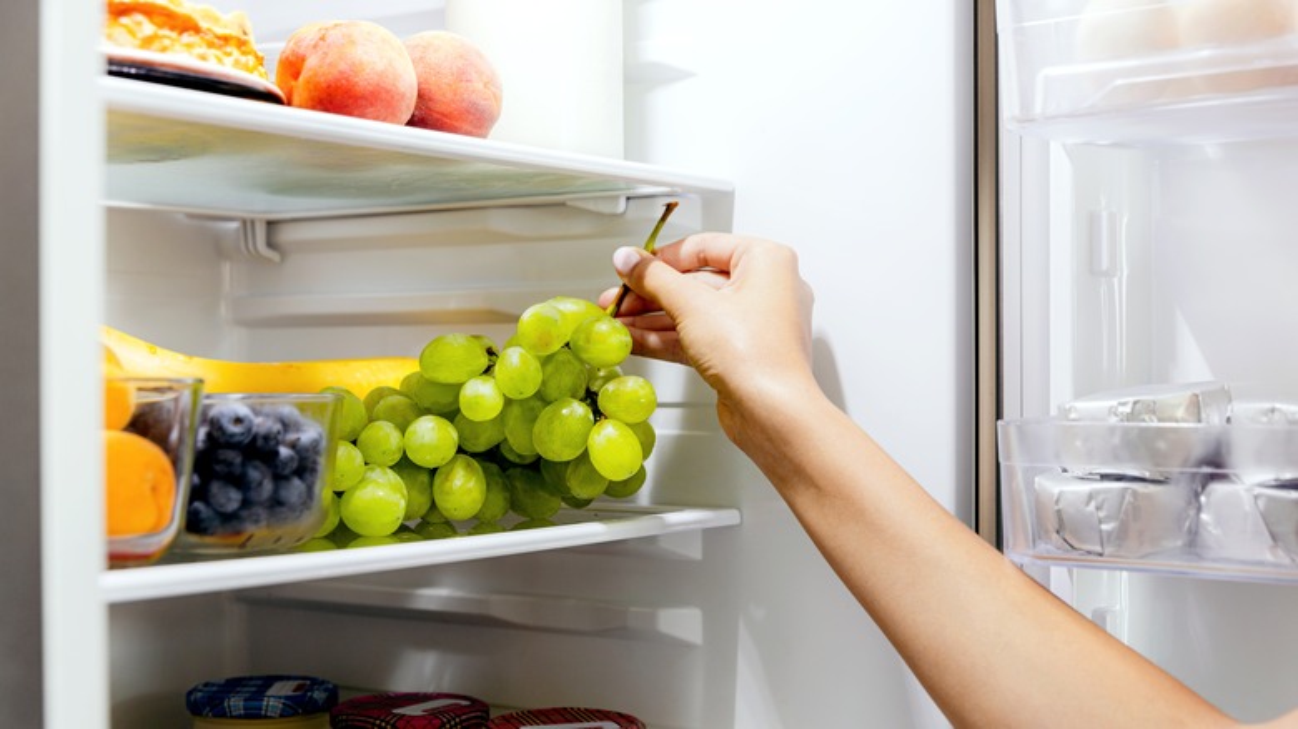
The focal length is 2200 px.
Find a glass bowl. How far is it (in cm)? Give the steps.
Pixel: (147, 463)
Edges: (135, 565), (157, 378)
Size in the image = √((157 − 135)² + (565 − 378)²) = 188 px
True size ≈ 7.5 cm
Depth = focal length × true size / size in the image = 2200 × 7.5 / 188 = 87.8 cm
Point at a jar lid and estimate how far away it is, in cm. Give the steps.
Pixel: (262, 696)
Edges: (185, 699), (336, 694)
Size in the image = √((336 − 185)² + (699 − 694)²) = 151 px
True size ≈ 7.9 cm
Depth = focal length × true size / size in the image = 2200 × 7.9 / 151 = 115.1 cm
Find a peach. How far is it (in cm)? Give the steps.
Pixel: (348, 70)
Edges: (280, 55), (416, 87)
Size in the image = √((416 − 280)² + (87 − 55)²) = 140 px
True size ≈ 6.4 cm
Depth = focal length × true size / size in the image = 2200 × 6.4 / 140 = 100.6 cm
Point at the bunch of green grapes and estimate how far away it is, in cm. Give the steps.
Pixel: (495, 433)
Edges: (305, 546), (638, 376)
Size in the image = √((638 − 305)² + (546 − 376)²) = 374 px
True size ≈ 18.1 cm
Depth = focal length × true size / size in the image = 2200 × 18.1 / 374 = 106.5 cm
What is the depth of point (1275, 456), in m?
0.94
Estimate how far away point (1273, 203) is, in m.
1.03
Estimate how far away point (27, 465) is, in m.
0.94
